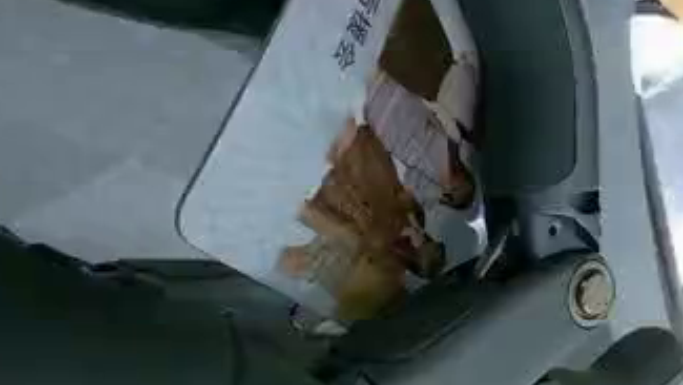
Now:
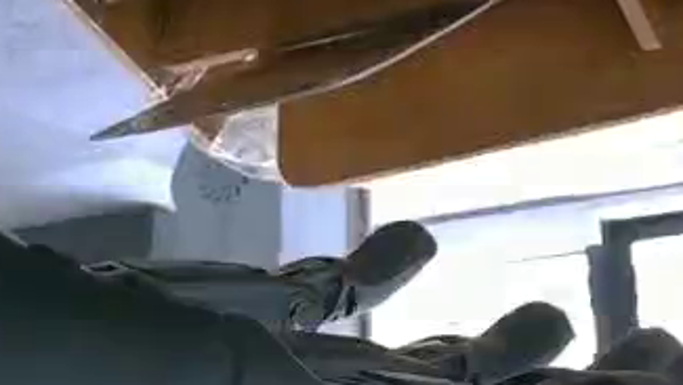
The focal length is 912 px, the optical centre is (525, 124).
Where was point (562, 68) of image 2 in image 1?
out of view
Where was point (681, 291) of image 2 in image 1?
out of view
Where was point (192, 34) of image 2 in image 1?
out of view
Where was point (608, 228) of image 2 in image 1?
out of view
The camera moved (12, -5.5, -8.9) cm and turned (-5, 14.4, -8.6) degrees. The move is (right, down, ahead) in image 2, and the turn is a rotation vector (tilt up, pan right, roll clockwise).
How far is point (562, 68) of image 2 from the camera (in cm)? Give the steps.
Same point in image 1: out of view, so can't triangulate
Depth: about 19.3 cm
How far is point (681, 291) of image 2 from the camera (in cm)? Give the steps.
Same point in image 1: out of view, so can't triangulate
Depth: about 357.7 cm
